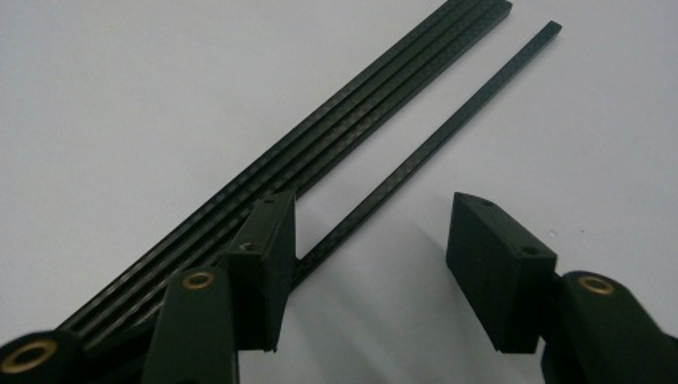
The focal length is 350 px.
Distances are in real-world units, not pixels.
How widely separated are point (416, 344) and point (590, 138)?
102 mm

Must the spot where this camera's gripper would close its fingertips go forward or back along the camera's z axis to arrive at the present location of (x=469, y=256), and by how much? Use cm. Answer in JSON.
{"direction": "back", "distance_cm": 3.0}

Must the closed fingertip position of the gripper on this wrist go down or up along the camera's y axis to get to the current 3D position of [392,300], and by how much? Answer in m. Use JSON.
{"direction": "down", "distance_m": 0.026}

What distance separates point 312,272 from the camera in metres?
0.110

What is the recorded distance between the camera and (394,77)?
0.143 m

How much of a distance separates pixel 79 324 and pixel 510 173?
14.8 centimetres

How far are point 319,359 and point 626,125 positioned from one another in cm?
14.2

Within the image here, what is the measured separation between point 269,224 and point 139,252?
0.064 m

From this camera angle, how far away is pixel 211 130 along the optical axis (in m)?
0.138

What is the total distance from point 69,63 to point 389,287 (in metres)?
0.174

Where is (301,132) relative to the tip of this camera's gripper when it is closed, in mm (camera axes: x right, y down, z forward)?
(-23, -29, 20)

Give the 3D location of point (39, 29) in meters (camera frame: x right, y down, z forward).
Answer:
(-0.149, -0.081, 0.172)

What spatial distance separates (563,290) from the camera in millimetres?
63

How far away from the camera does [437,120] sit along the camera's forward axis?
0.137 meters

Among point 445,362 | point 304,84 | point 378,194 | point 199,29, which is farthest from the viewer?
point 199,29

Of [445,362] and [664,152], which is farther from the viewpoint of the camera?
[664,152]

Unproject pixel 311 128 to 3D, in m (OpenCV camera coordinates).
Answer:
(-0.010, -0.024, 0.133)

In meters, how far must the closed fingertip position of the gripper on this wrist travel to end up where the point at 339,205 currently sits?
0.012

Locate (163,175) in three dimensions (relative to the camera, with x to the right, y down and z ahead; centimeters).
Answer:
(-6.5, -0.6, 12.9)

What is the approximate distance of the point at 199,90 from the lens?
14.9 cm

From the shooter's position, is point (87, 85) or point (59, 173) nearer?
point (59, 173)

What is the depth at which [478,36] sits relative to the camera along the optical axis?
155 mm

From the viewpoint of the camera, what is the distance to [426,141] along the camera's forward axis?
13.1 cm

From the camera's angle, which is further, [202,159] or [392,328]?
[202,159]

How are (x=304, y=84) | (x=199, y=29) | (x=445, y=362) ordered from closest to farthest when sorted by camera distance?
(x=445, y=362) < (x=304, y=84) < (x=199, y=29)

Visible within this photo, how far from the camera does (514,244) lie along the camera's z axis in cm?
6.8

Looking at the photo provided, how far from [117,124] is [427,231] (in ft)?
0.424
